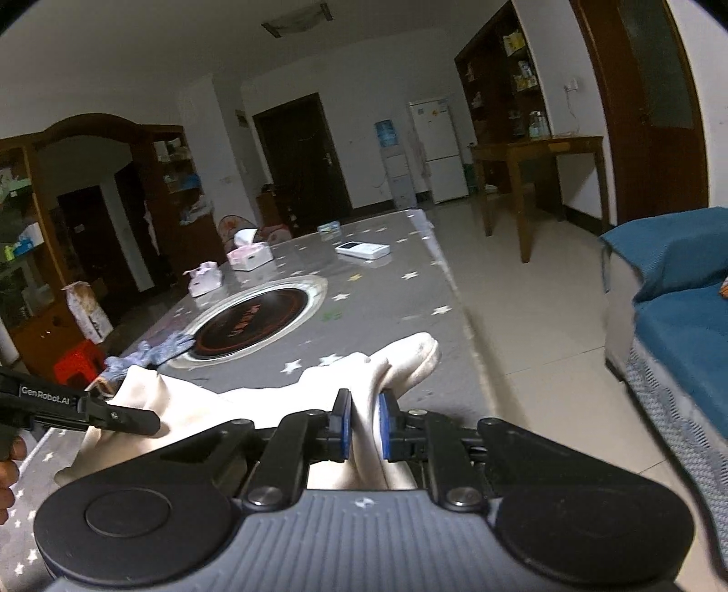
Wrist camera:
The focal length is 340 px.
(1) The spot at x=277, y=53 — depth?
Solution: 3514mm
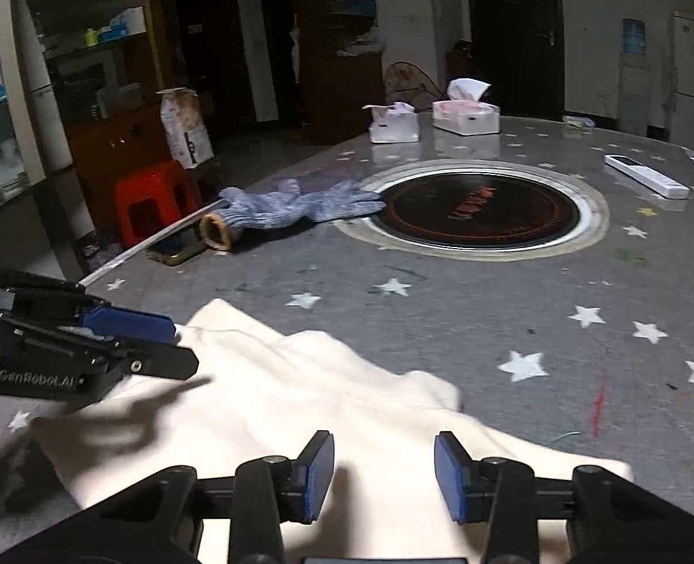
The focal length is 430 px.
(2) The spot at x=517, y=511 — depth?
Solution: 65mm
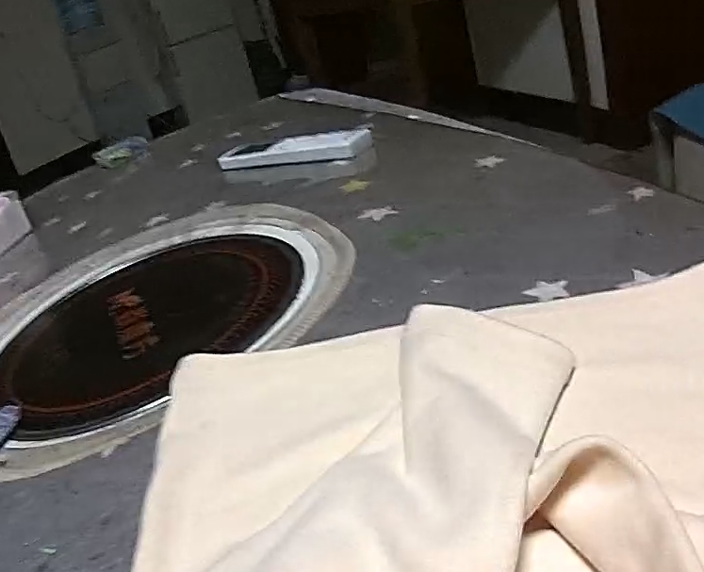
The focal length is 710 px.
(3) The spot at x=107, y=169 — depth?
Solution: 917mm
